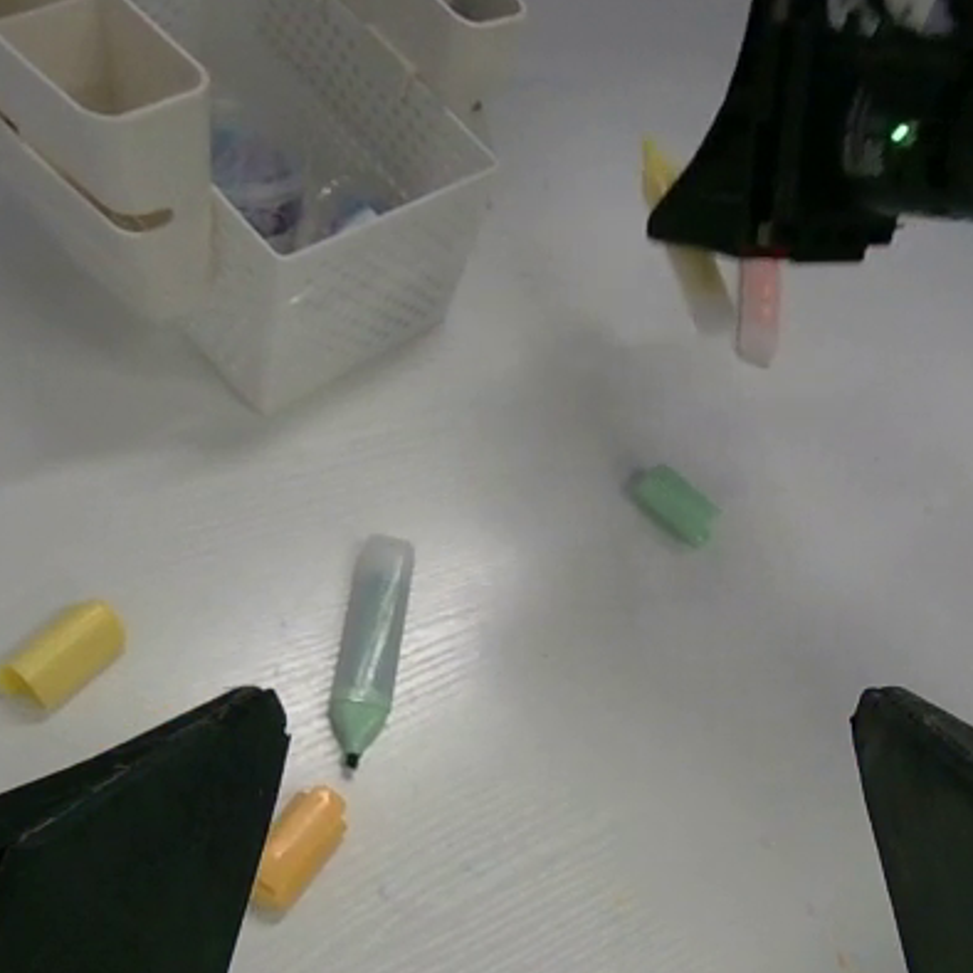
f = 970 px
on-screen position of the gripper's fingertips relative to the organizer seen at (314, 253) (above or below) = below
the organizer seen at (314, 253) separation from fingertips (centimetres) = 28
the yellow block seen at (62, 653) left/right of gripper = left
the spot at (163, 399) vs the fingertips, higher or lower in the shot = higher
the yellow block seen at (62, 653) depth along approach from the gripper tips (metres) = 0.12
